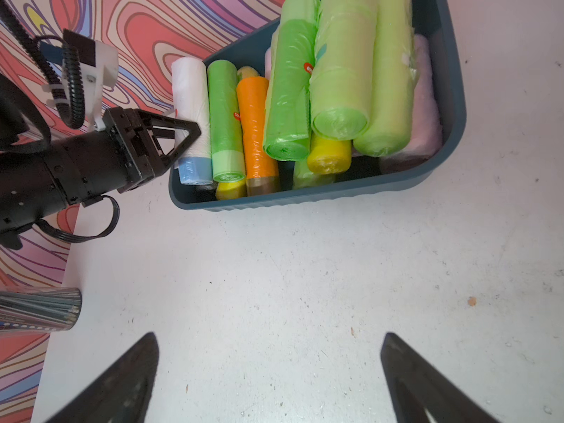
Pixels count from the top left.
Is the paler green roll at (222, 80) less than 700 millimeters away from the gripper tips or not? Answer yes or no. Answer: yes
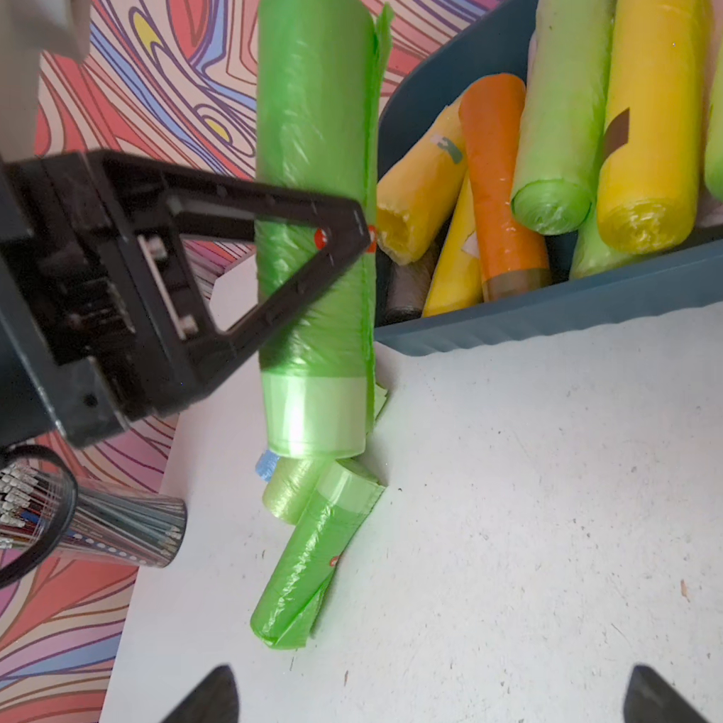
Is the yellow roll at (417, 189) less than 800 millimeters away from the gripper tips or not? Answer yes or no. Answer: yes
